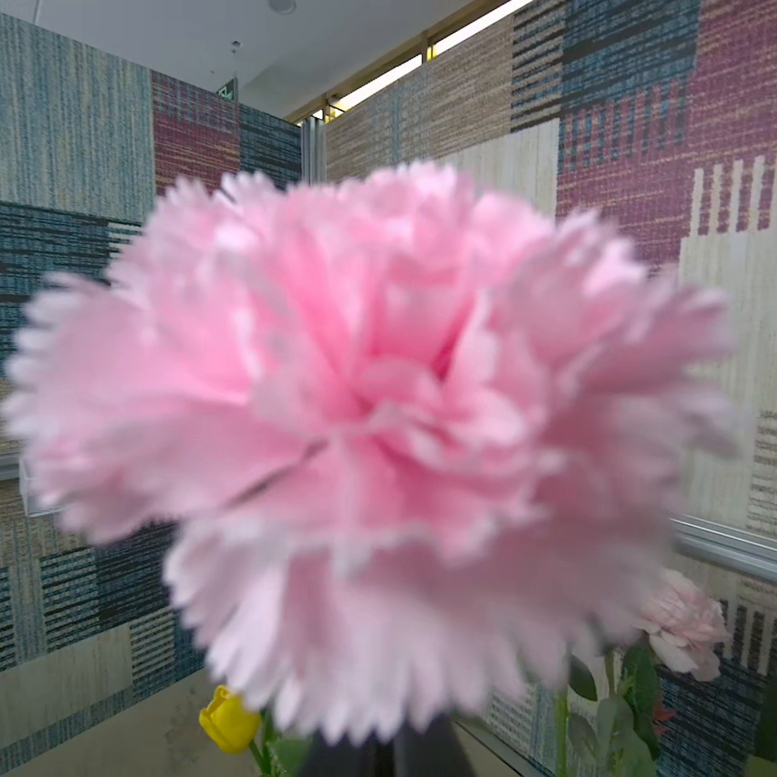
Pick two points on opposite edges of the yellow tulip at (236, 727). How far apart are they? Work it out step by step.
Physical size ≈ 4.0 cm
Edge pixels: (210, 704), (251, 741)
Apparent size = √((251 − 210)² + (741 − 704)²) = 55 px
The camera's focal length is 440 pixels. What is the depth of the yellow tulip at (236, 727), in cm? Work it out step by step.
Distance from the camera = focal length × physical size / apparent size = 440 × 4.0 / 55 = 32.0 cm
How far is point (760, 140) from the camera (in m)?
0.391
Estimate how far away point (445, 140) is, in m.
0.642
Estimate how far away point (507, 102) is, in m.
0.563
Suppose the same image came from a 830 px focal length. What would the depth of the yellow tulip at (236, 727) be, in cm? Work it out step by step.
Distance from the camera = focal length × physical size / apparent size = 830 × 4.0 / 55 = 60.4 cm
